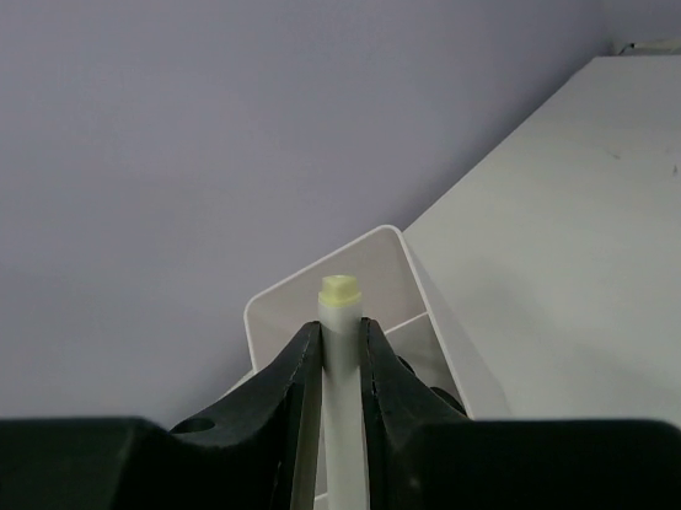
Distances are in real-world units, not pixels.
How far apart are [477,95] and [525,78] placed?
62mm

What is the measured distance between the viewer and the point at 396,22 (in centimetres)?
43.4

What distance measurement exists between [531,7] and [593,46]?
97 millimetres

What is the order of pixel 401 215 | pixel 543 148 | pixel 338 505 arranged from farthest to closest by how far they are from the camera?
1. pixel 401 215
2. pixel 543 148
3. pixel 338 505

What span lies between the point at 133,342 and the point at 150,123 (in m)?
0.188

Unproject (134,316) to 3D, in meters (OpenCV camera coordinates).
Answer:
(-0.178, 0.053, 0.424)

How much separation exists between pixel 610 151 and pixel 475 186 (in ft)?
0.379

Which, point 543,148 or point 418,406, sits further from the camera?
point 543,148

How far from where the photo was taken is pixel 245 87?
401mm

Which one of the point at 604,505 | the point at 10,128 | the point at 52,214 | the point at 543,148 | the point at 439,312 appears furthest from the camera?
the point at 543,148

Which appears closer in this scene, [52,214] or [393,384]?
[393,384]

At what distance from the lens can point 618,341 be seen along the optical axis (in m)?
0.260

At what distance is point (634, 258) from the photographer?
11.53 inches

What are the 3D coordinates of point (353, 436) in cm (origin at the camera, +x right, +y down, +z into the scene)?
(0.4, 5.5, 14.5)

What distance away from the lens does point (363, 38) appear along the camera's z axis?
427mm

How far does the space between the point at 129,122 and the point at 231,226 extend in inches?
4.52

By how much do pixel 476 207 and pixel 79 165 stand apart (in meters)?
0.321

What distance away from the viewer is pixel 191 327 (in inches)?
17.62

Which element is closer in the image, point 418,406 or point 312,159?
point 418,406

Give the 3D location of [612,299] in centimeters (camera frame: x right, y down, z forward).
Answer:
(16.3, 2.6, 28.2)

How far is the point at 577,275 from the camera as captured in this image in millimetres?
309

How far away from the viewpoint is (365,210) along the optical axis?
48.0 centimetres

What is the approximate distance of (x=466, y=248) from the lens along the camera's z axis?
1.284ft
